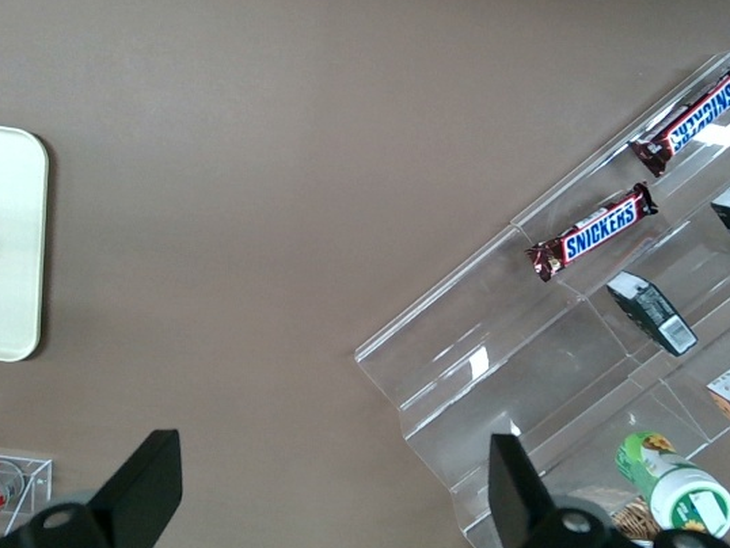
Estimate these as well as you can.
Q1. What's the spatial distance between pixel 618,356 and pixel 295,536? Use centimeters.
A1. 44 centimeters

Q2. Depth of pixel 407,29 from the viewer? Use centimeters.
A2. 56 centimeters

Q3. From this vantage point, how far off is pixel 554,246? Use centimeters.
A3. 53 centimeters

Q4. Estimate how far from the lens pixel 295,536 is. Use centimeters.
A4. 67 centimeters

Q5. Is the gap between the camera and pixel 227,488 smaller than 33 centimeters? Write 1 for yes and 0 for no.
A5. 0

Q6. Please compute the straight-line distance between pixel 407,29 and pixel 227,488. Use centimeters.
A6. 57 centimeters

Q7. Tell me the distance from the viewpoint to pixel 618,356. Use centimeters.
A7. 61 centimeters

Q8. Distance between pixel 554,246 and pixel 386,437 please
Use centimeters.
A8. 30 centimeters

